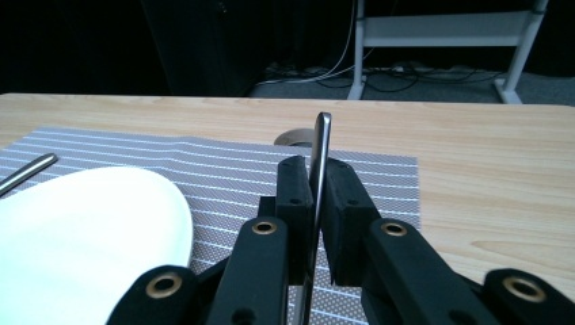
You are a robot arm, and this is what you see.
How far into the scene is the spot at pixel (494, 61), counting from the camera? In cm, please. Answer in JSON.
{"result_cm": 161.4}

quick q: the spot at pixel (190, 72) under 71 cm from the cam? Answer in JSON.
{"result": false}

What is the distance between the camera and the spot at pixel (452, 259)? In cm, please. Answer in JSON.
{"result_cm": 17.0}

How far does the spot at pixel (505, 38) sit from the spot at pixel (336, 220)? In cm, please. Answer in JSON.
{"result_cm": 167.0}

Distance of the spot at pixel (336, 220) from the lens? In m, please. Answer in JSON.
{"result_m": 0.077}

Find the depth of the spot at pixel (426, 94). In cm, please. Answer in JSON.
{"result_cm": 153.1}

